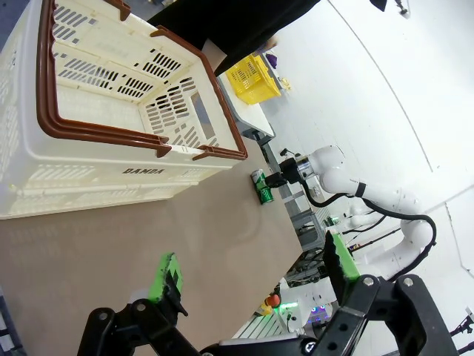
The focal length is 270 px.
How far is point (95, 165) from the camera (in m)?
0.25
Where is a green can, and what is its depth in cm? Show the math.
Position in the image: (262, 189)
Endpoints: (255, 170), (268, 203)
Size in the image = sqrt((268 - 255)^2 + (203 - 170)^2) = 35 px
Physical size: about 13.8 cm
Distance from the camera = focal length * physical size / size in the image = 270 * 13.8 / 35 = 106.5 cm
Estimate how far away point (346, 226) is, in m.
2.70
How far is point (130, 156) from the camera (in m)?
0.27
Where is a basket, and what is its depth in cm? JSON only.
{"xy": [250, 81], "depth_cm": 156.6}
